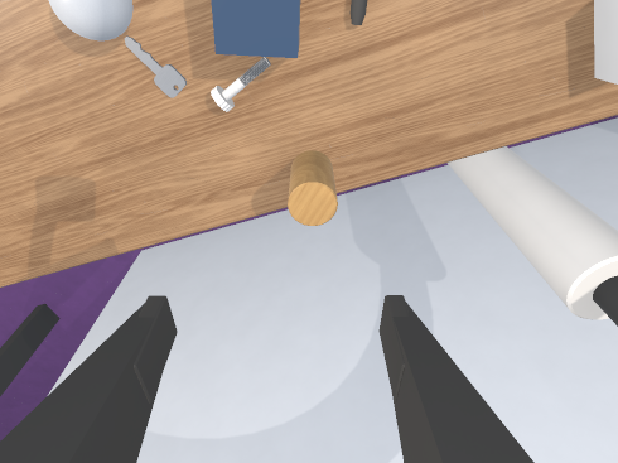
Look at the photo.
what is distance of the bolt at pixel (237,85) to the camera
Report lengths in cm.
27.1
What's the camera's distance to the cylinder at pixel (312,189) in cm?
26.1
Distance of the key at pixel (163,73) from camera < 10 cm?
No
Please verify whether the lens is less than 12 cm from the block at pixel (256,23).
No
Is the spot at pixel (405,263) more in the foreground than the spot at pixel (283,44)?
No
